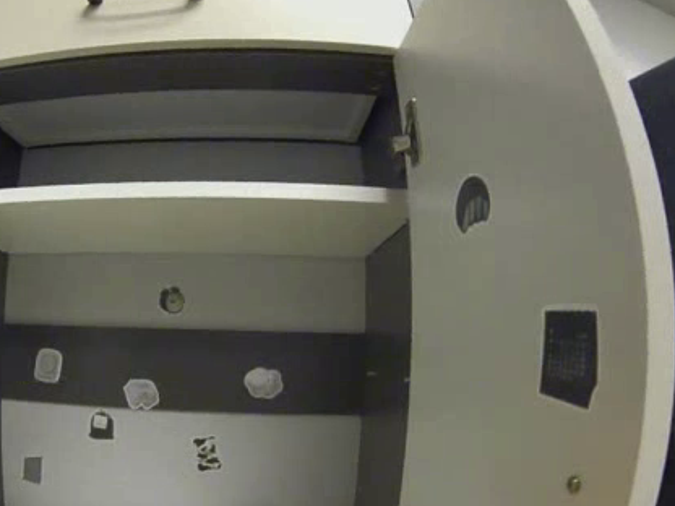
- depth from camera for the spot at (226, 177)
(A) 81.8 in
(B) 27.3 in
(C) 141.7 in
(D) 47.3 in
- (B) 27.3 in
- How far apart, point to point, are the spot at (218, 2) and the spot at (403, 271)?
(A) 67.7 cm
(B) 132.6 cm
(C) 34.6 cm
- (C) 34.6 cm
